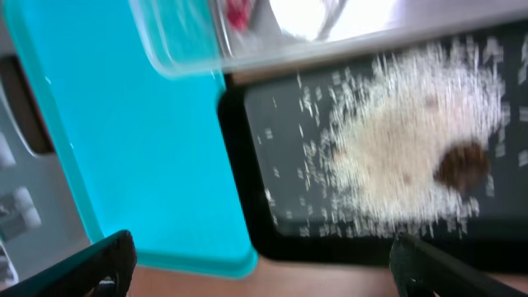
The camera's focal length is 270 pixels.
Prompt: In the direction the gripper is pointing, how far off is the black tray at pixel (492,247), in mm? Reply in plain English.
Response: Along the tool axis, the black tray at pixel (492,247) sits beyond the tool tip by 100 mm.

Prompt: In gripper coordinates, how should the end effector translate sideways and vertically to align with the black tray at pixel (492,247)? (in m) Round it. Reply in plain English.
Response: To line the gripper up with the black tray at pixel (492,247) in its own frame, it should move 0.20 m right and 0.10 m down.

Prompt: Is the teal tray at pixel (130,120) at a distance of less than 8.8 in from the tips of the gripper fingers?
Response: nope

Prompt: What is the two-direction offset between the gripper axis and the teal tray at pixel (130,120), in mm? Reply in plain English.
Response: The alignment correction needed for the teal tray at pixel (130,120) in the gripper's frame is 171 mm left and 40 mm down.

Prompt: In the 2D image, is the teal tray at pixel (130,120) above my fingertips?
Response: Yep.

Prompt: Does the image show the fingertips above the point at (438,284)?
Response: Yep.

